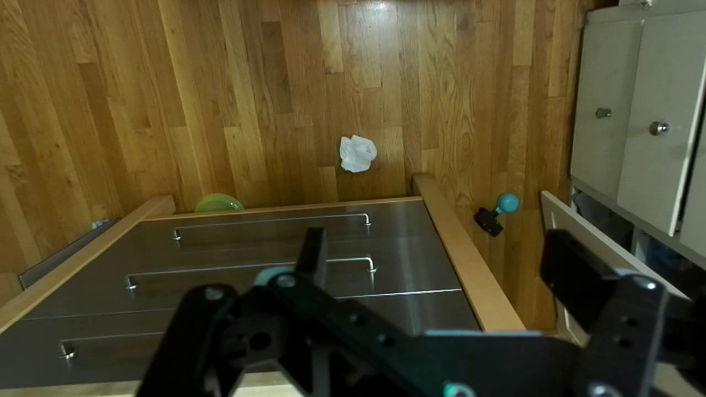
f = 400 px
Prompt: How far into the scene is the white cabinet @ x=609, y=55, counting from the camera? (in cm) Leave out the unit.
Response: 110.4

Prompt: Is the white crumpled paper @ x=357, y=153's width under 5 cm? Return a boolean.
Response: false

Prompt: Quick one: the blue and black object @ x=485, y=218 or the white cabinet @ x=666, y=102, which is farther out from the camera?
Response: blue and black object

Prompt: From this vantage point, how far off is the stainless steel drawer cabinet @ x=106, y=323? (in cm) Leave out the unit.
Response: 70.1

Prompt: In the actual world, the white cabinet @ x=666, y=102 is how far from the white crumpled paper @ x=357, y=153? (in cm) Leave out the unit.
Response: 80.6

